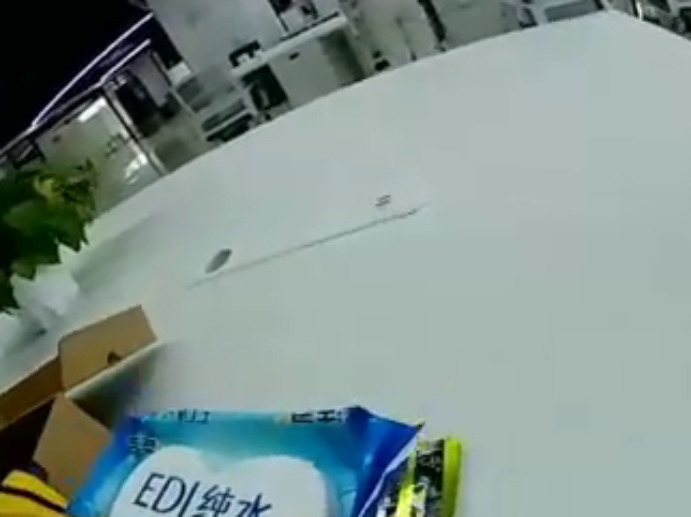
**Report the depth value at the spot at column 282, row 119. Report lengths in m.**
0.966 meters

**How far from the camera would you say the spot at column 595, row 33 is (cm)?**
62.3 centimeters

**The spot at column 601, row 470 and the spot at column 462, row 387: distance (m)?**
0.093 meters

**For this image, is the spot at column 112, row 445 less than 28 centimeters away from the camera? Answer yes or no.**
yes

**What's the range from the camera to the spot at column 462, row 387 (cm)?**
23.8 centimeters

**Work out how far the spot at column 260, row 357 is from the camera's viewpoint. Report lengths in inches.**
13.5 inches

